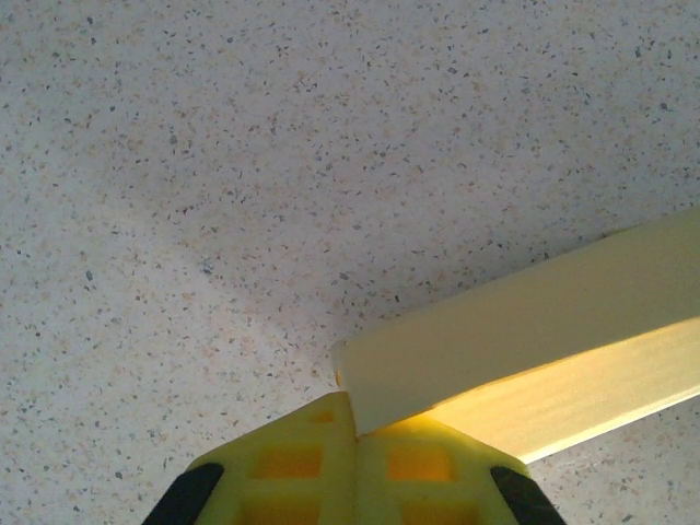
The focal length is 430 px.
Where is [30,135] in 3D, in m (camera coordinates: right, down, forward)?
(-0.176, -0.070, 0.232)

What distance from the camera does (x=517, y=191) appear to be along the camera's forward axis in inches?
8.71

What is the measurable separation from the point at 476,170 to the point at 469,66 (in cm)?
5.7

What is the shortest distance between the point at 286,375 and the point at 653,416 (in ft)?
0.612

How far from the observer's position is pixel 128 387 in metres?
0.222

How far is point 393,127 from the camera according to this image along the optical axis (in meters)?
0.225

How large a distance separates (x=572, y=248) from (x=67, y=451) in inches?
11.14

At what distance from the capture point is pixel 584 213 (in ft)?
0.719

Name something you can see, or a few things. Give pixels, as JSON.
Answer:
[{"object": "raised card wall", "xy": [525, 329]}]

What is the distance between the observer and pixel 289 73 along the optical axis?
9.02 inches

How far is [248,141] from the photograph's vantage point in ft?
0.747

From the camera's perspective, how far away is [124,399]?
8.71 inches

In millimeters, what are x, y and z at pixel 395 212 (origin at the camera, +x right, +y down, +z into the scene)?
(24, -26, 223)

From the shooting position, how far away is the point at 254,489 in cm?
5.7

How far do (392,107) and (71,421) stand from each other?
23.7 cm
